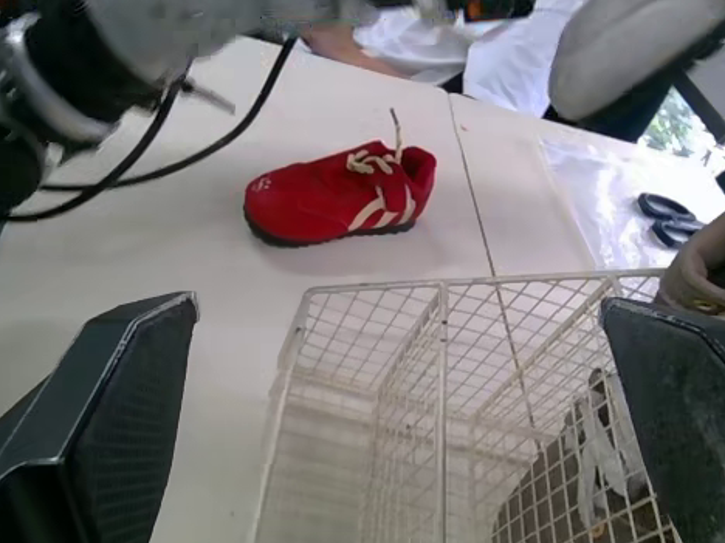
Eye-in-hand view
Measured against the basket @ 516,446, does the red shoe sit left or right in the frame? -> left
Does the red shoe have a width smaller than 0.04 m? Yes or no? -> no
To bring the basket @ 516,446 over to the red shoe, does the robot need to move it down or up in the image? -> up
